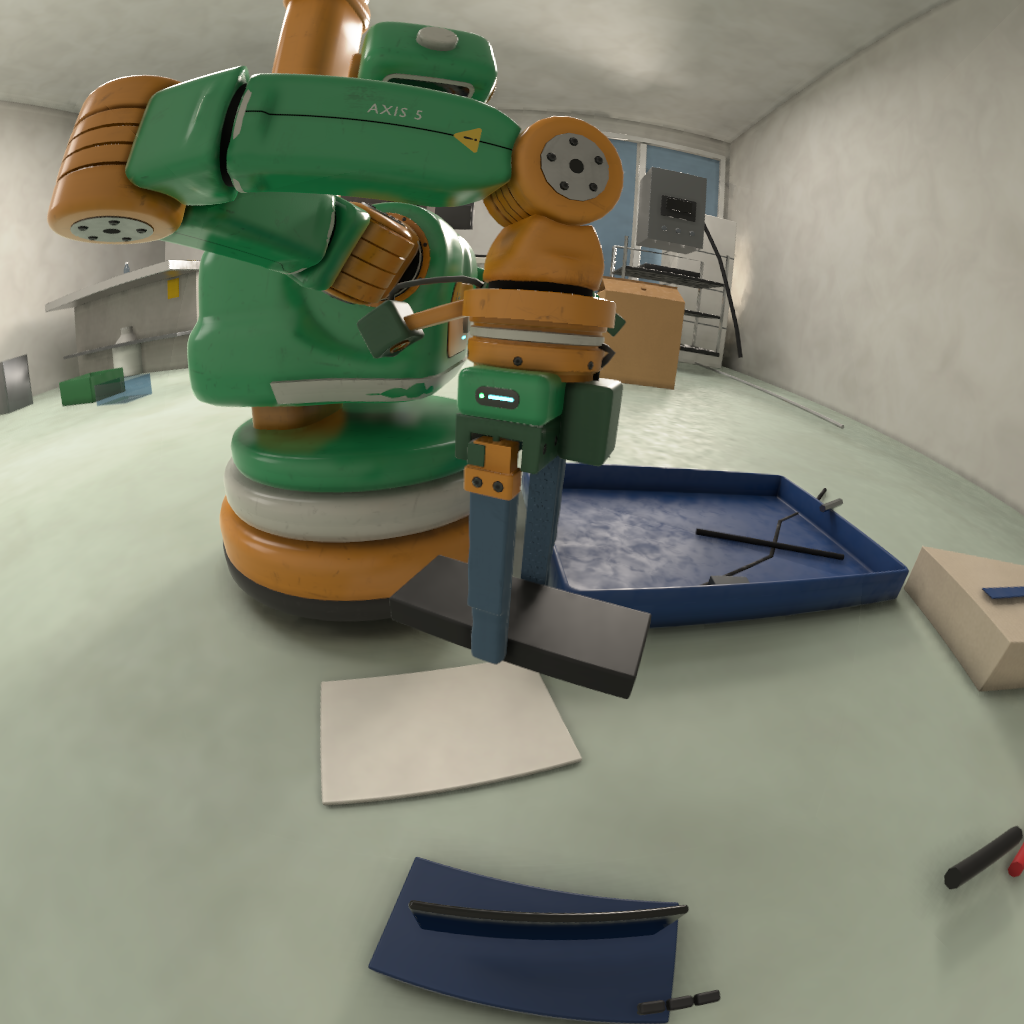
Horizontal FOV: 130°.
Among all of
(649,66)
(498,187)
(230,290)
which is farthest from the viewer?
(649,66)

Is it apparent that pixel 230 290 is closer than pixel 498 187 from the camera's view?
No

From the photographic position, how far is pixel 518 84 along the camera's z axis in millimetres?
3311

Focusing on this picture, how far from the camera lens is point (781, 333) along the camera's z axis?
3.494 meters

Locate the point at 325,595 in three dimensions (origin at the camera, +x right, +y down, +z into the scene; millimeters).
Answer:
(-192, 86, 431)

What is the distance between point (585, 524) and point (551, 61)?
190.49 inches

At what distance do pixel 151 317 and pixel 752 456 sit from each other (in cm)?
426.5

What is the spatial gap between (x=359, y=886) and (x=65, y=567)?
2.347ft

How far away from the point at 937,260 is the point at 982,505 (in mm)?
1581

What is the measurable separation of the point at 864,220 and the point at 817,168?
0.923 m

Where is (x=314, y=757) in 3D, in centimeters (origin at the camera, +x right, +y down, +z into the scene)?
(-17.0, 21.1, 32.1)

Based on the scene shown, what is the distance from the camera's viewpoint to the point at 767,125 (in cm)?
297.0

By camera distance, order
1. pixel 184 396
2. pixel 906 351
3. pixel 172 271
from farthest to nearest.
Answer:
pixel 172 271
pixel 906 351
pixel 184 396

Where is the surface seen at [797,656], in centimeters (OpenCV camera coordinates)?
(35.6, 18.0, 46.2)

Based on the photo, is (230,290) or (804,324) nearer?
(230,290)

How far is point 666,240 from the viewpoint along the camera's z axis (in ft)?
9.904

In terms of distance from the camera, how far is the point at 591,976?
159 mm

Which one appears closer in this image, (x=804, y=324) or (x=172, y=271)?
(x=172, y=271)

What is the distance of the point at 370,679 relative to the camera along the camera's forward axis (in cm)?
40.9

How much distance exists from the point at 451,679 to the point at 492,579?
0.261m

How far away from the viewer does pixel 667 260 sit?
14.184ft

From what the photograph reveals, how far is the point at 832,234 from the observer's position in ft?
8.091

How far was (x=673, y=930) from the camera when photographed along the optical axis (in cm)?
18.3
